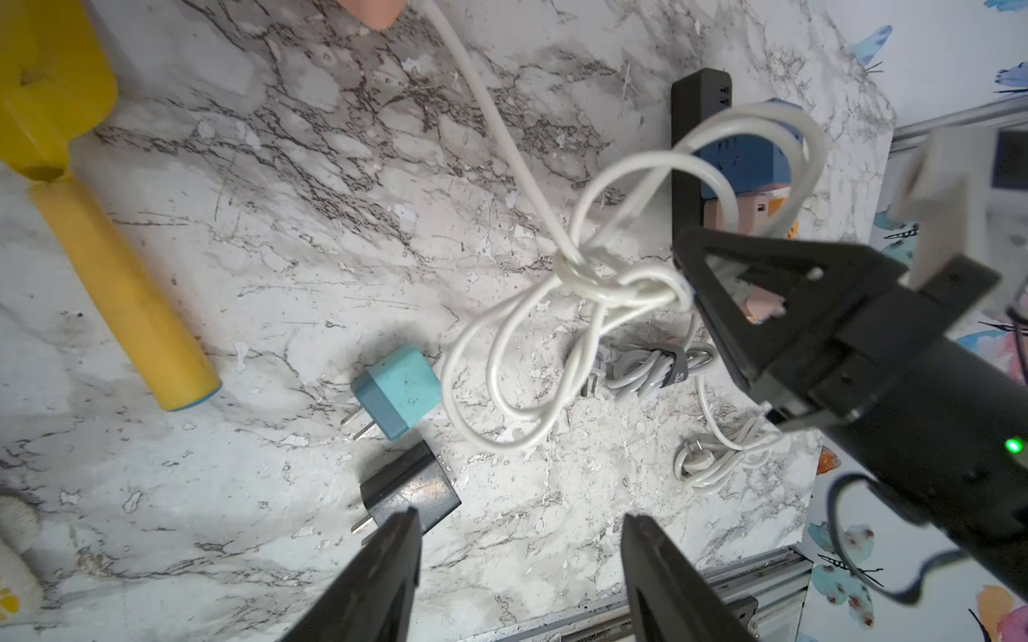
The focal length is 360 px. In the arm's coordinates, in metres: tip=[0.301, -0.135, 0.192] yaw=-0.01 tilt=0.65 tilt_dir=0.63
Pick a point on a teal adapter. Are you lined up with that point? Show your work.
Teal adapter: pixel (398, 390)
Going straight down, the gripper lands at: (390, 392)
Gap right in the picture ≈ 0.005 m
Gap up in the picture ≈ 0.001 m
Picture right, in the arm's axes = (cos(yaw), sin(yaw)) = (cos(-0.01), sin(-0.01)) = (1.000, -0.010)
Picture up, in the arm's axes = (-sin(yaw), cos(yaw)) = (0.010, 1.000)
Move = gap right · picture right + gap up · picture up = 0.005 · (1.000, -0.010) + 0.001 · (0.010, 1.000) = (0.005, 0.001) m
Goal = tip + move = (0.301, -0.135) + (0.005, 0.001) = (0.306, -0.134) m
Length of the move = √(0.005² + 0.001²) = 0.005 m
Lined up (within 0.02 m)? 0.005 < 0.02, so yes
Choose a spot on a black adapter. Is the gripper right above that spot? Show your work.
Black adapter: pixel (412, 495)
Going straight down, the gripper lands at: (390, 392)
Gap right in the picture ≈ 0.013 m
Gap up in the picture ≈ -0.067 m
Picture right, in the arm's axes = (cos(yaw), sin(yaw)) = (cos(-0.01), sin(-0.01)) = (1.000, -0.010)
Picture up, in the arm's axes = (-sin(yaw), cos(yaw)) = (0.010, 1.000)
Move = gap right · picture right + gap up · picture up = 0.013 · (1.000, -0.010) + (-0.067) · (0.010, 1.000) = (0.012, -0.067) m
Goal = tip + move = (0.301, -0.135) + (0.012, -0.067) = (0.313, -0.202) m
Length of the move = √(0.012² + (-0.067)²) = 0.068 m
Lined up (within 0.02 m)? 0.068 ≥ 0.02, so no
